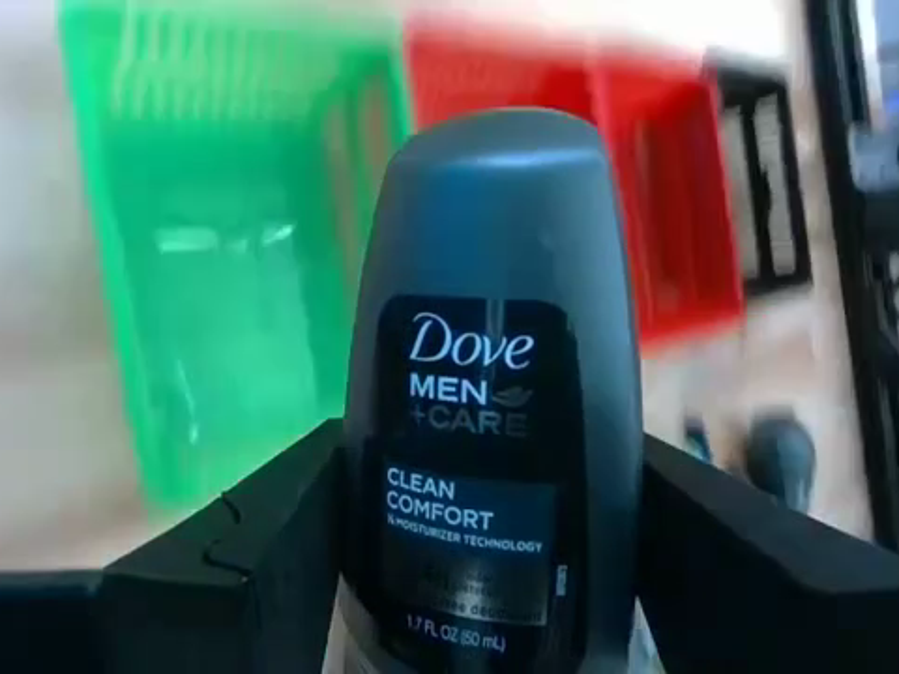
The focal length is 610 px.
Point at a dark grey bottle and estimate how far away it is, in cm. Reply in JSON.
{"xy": [495, 410], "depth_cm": 7.5}
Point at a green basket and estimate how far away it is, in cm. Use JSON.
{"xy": [244, 118], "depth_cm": 23.7}
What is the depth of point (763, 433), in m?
0.454
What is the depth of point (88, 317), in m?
0.213
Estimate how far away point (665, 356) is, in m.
0.409
